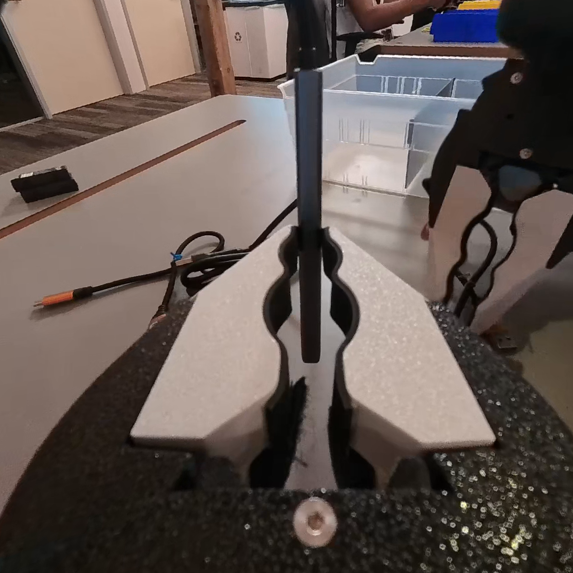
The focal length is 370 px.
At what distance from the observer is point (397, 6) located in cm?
166.6

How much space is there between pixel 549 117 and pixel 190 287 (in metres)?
0.254

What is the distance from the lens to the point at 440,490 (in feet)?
0.199

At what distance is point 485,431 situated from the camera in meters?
0.065

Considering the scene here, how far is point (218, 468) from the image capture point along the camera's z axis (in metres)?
0.061

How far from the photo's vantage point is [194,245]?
343mm

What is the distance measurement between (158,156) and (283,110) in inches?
10.66

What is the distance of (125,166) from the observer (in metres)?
0.507

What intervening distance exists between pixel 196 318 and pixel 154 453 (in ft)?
0.108

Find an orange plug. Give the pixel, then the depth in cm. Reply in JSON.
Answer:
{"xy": [54, 300], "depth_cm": 28.8}

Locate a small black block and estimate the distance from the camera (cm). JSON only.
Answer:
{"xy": [43, 182], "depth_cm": 43.8}

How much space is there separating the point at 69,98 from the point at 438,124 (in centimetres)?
440.5

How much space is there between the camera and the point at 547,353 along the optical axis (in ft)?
0.715

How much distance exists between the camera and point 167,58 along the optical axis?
14.489 feet

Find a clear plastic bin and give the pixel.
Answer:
(370, 132)

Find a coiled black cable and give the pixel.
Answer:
(204, 257)

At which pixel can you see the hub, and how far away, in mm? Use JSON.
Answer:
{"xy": [309, 208], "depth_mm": 135}

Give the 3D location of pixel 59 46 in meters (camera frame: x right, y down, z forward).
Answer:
(-2.106, -2.257, 3.460)

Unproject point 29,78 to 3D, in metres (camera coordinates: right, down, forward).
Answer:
(-2.238, -1.839, 3.281)
